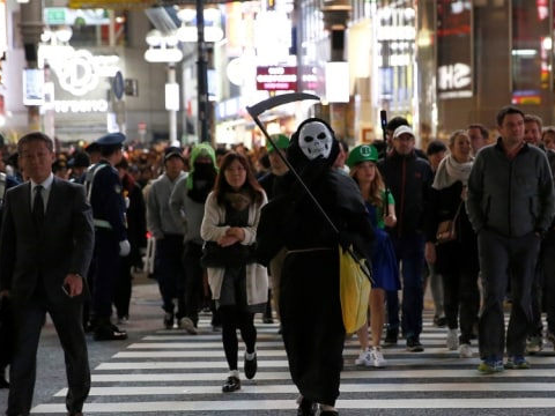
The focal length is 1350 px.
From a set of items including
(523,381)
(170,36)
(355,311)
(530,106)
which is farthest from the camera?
(170,36)

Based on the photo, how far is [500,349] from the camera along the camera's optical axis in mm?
11202

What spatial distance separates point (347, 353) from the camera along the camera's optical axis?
13.0 metres

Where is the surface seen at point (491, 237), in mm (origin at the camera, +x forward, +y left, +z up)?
(11092, -1765, -243)

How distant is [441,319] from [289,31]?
32.9 m

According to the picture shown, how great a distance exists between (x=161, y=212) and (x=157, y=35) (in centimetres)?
5503

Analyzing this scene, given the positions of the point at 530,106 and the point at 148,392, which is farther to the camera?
the point at 530,106

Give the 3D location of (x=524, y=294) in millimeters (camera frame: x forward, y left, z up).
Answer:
(11266, -2063, -720)

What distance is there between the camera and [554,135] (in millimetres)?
13287

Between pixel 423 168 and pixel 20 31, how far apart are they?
156ft

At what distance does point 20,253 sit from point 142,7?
25.4 metres

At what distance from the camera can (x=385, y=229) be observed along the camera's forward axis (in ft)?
42.0

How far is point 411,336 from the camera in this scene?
12823 millimetres

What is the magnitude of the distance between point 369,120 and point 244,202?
1431 inches

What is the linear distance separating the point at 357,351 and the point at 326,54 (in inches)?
1542

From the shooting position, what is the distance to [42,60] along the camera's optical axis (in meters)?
62.2

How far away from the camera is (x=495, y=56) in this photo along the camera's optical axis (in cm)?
3140

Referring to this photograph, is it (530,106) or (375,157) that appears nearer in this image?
(375,157)

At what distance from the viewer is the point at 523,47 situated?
3103cm

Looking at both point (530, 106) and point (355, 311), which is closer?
point (355, 311)

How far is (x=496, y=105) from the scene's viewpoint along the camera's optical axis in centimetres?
3152

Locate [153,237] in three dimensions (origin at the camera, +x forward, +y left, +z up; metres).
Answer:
(16.21, 1.50, -0.36)

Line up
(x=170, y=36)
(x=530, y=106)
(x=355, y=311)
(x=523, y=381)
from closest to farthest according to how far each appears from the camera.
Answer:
(x=355, y=311) < (x=523, y=381) < (x=530, y=106) < (x=170, y=36)
